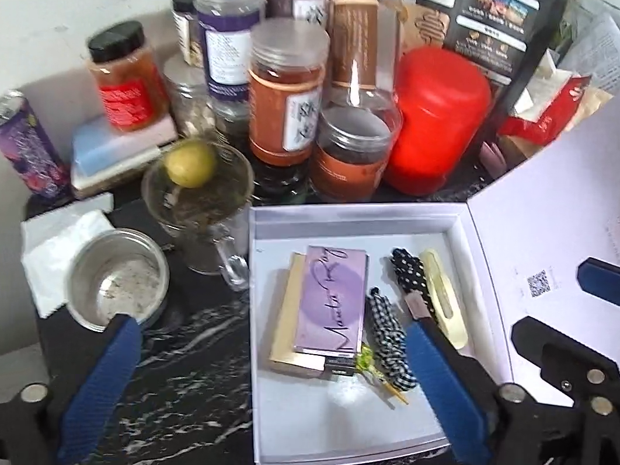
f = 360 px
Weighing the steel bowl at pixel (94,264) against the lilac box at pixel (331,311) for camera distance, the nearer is the lilac box.
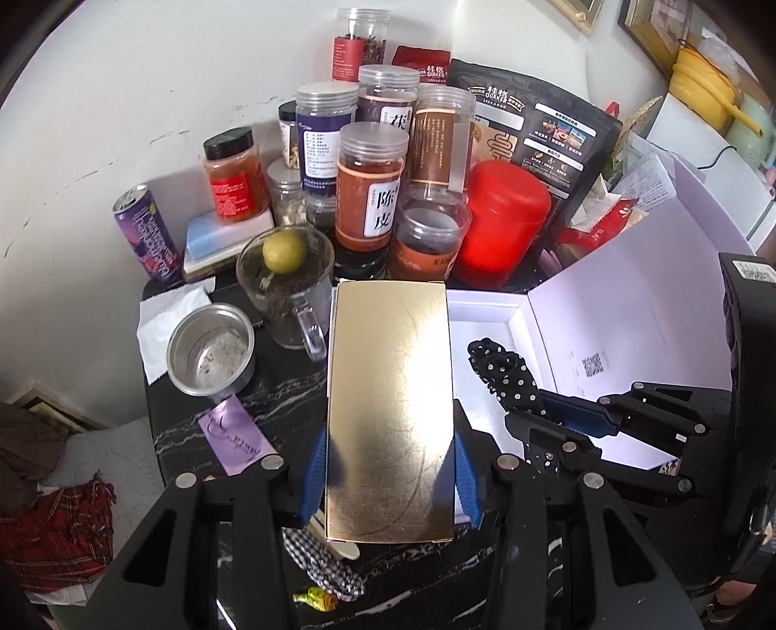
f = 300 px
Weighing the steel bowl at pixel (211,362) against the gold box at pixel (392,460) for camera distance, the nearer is the gold box.
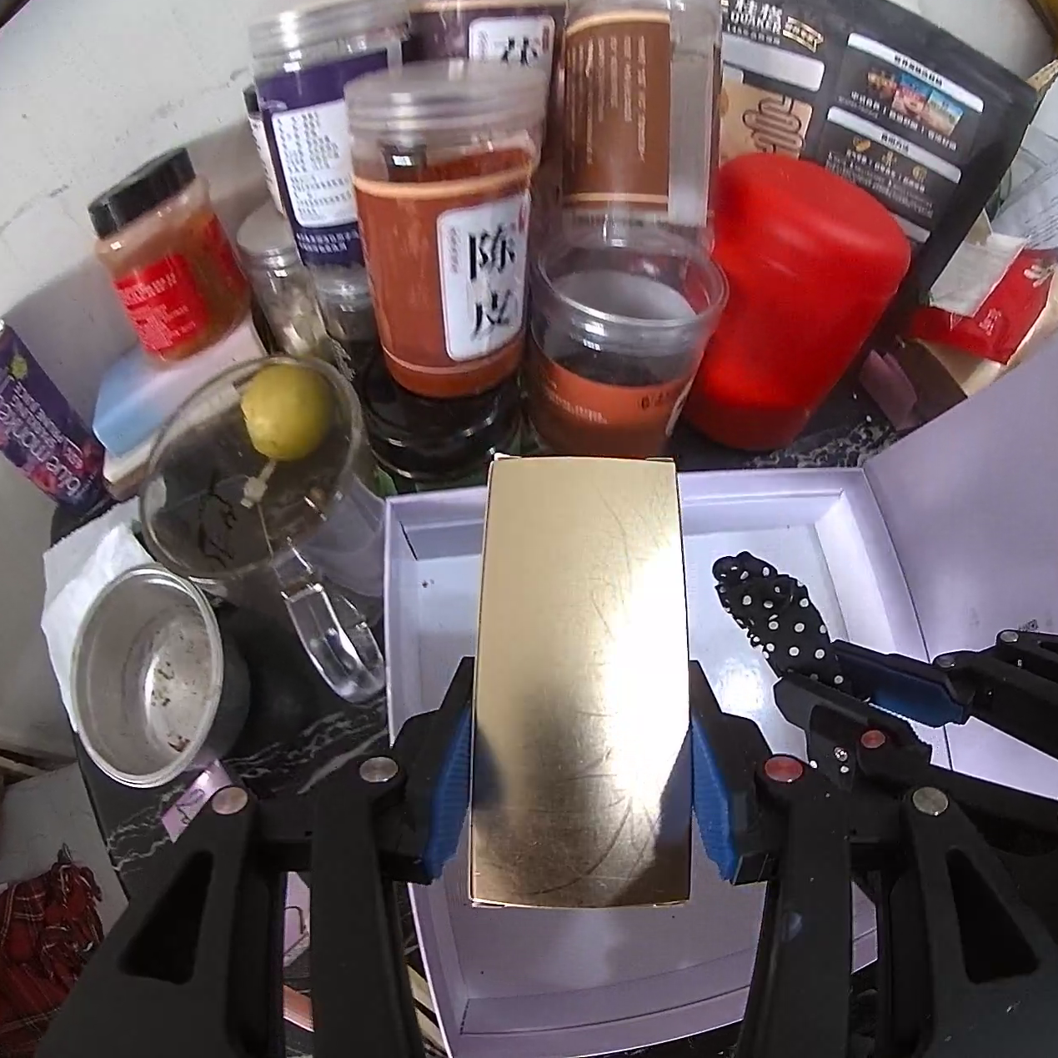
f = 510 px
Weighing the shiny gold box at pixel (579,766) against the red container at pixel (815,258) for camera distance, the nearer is the shiny gold box.
